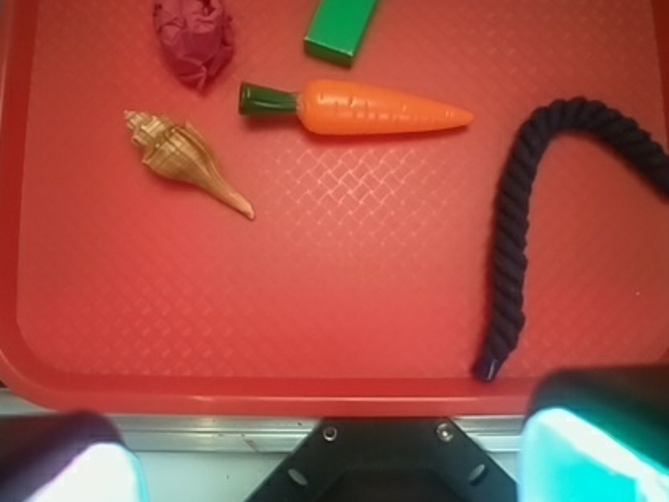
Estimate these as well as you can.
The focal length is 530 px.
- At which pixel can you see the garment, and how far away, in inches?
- not found
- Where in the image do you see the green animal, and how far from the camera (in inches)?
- not found
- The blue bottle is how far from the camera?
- not in frame
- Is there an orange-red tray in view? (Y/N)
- Y
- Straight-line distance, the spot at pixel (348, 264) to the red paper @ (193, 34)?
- approximately 5.5 inches
